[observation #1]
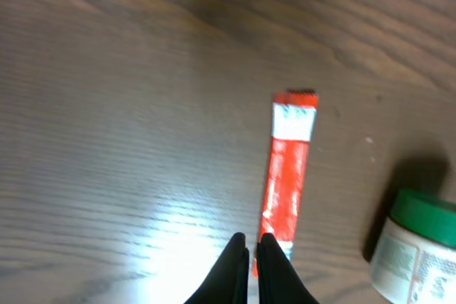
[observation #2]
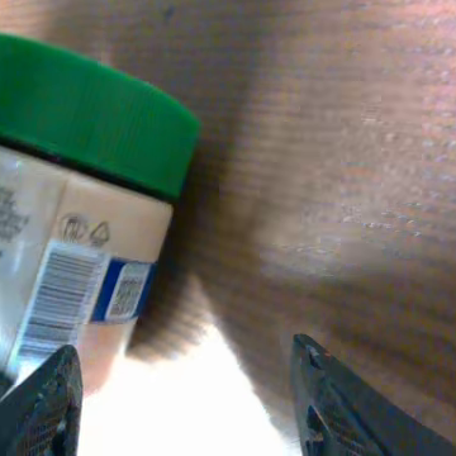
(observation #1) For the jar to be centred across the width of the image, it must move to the left.
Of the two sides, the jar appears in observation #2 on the left.
